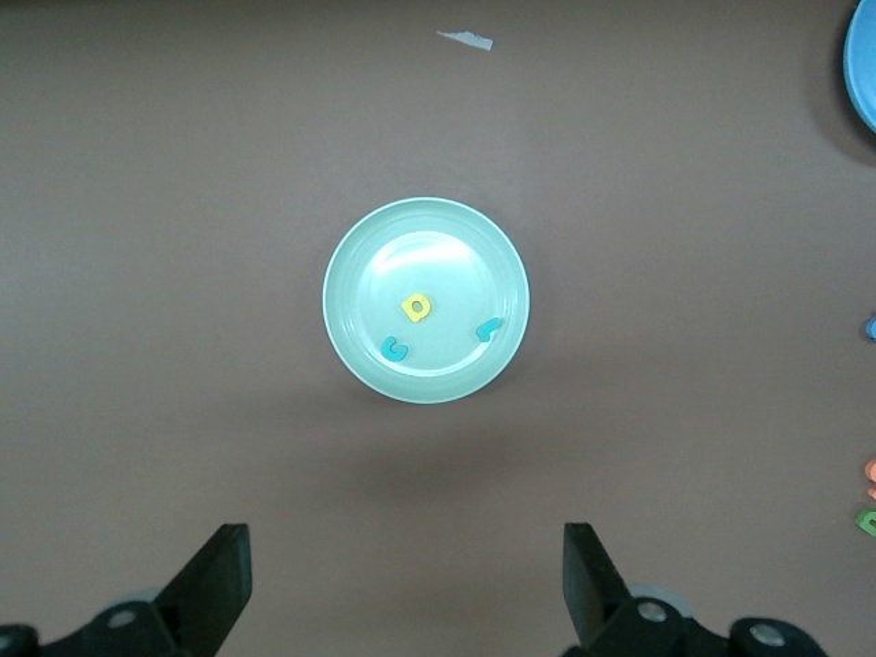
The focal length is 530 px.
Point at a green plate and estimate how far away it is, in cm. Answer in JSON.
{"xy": [427, 288], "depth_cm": 52.8}
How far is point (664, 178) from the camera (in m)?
0.527
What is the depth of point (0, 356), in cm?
53.3
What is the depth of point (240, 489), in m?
0.550
